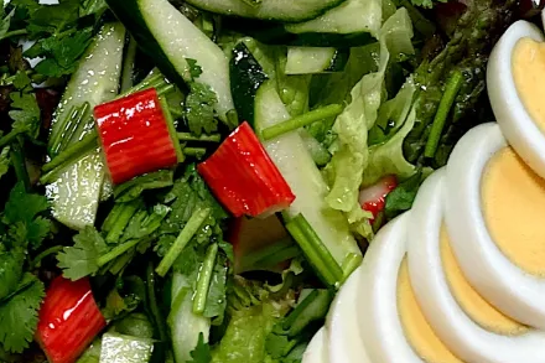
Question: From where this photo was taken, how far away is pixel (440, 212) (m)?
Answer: 0.343m

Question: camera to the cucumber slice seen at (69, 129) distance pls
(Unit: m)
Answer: 0.366m

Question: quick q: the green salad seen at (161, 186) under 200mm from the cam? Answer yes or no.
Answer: No

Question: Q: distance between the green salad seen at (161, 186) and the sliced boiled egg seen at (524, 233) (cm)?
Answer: 8.1cm

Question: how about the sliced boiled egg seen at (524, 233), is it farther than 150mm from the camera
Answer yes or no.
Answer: Yes

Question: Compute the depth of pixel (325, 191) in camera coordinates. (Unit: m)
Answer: 0.355m

